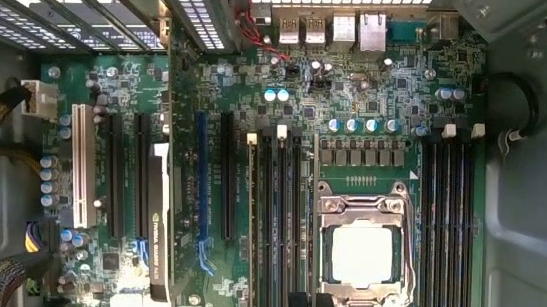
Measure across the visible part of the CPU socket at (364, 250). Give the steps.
True size ≈ 6.7 cm
Opposite edges: (320, 251), (411, 249)
Size in pixels = sqrt((411 - 320)^2 + (251 - 249)^2) = 91 px
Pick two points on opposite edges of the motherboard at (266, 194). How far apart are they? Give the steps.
True size ≈ 31.8 cm
Opposite edges: (48, 215), (483, 175)
Size in pixels = sqrt((483 - 48)^2 + (215 - 175)^2) = 437 px
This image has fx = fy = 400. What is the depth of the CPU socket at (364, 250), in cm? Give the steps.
Distance from the camera = focal length * true size / size in pixels = 400 * 6.7 / 91 = 29.5 cm
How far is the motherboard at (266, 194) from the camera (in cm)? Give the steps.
Distance from the camera = focal length * true size / size in pixels = 400 * 31.8 / 437 = 29.1 cm
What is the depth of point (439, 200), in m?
0.283
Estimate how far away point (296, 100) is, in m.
0.283
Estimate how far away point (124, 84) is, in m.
0.282
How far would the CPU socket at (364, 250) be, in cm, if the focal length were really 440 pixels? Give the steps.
Distance from the camera = focal length * true size / size in pixels = 440 * 6.7 / 91 = 32.4 cm
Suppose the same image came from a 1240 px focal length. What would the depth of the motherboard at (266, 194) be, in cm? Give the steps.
Distance from the camera = focal length * true size / size in pixels = 1240 * 31.8 / 437 = 90.2 cm
